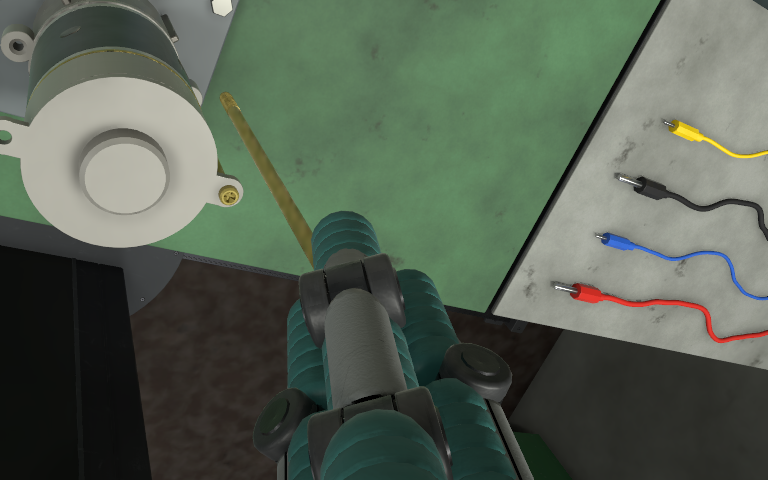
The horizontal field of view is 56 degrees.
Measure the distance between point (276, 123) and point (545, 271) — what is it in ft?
1.060

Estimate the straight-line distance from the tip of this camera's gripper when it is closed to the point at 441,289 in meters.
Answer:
0.515

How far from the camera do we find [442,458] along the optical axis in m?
0.097

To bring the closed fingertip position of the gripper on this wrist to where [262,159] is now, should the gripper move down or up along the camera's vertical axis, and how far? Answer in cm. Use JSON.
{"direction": "up", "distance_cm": 4.2}

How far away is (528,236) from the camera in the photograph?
70.7 cm

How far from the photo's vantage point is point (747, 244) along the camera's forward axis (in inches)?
32.24

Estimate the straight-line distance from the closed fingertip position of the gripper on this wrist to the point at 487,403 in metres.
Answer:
0.043

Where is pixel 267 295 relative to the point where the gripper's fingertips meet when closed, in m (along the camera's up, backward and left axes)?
(-0.110, -1.486, 0.260)

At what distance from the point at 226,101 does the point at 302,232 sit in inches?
4.01

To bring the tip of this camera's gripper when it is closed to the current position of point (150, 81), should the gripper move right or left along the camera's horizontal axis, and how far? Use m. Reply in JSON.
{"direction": "left", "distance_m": 0.091}

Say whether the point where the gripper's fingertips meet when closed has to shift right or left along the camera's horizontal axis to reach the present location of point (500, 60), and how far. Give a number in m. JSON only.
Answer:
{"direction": "right", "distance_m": 0.099}

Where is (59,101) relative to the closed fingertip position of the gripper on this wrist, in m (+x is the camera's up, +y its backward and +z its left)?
(0.071, -0.116, 0.124)

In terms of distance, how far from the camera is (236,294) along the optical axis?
1.629 metres

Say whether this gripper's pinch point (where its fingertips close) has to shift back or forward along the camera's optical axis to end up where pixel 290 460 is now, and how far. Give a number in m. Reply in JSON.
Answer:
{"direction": "back", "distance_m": 0.035}

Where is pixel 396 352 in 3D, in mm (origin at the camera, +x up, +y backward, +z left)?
(-19, -121, -2)

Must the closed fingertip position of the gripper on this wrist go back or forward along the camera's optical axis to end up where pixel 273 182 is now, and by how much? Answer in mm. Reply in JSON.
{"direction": "forward", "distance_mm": 47}

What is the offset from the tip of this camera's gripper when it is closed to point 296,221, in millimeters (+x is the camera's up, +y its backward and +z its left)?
(21, -27, 19)

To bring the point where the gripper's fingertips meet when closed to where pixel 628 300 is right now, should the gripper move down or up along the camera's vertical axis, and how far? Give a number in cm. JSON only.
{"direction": "down", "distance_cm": 5.0}

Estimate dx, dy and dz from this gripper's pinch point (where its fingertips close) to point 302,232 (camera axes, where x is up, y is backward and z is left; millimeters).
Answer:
(18, -22, 17)
